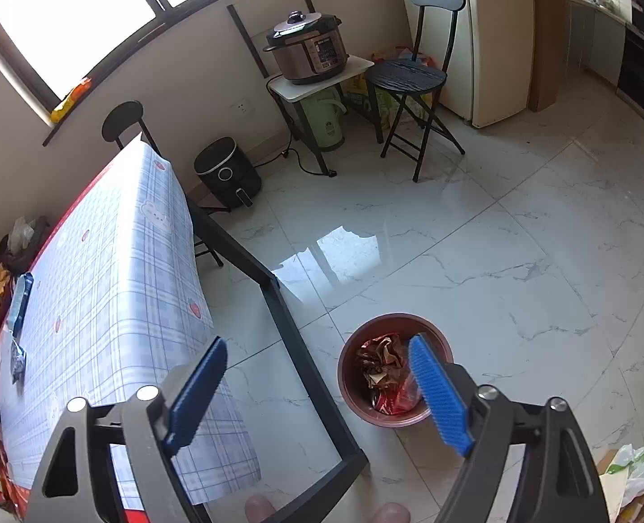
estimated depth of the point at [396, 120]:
103.7 centimeters
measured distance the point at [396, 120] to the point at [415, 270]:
63.8 centimeters
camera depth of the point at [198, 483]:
15.1 centimeters
